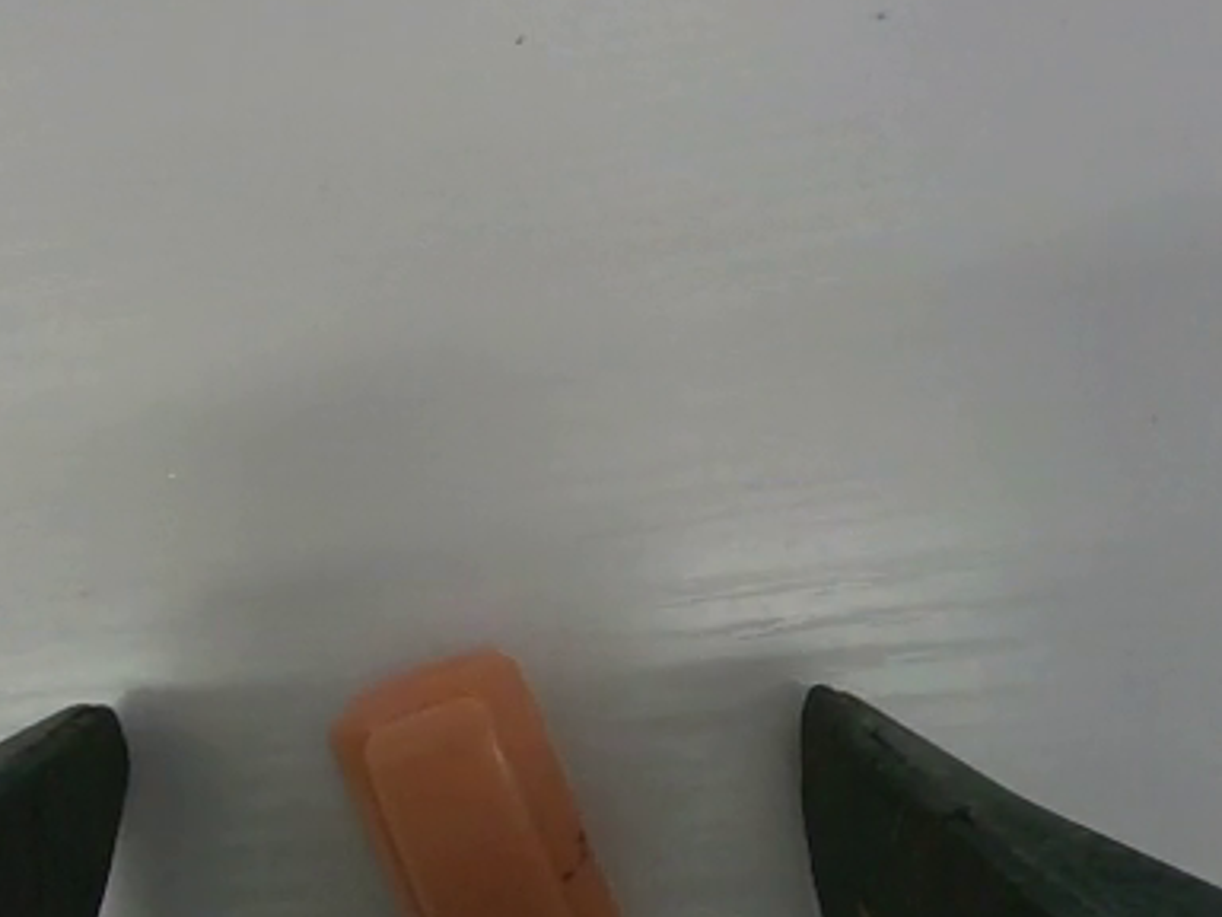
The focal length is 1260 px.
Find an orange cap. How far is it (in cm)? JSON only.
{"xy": [450, 762], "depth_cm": 13.7}
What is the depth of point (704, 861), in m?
0.153
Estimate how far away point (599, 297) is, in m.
0.157
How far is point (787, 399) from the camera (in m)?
0.156
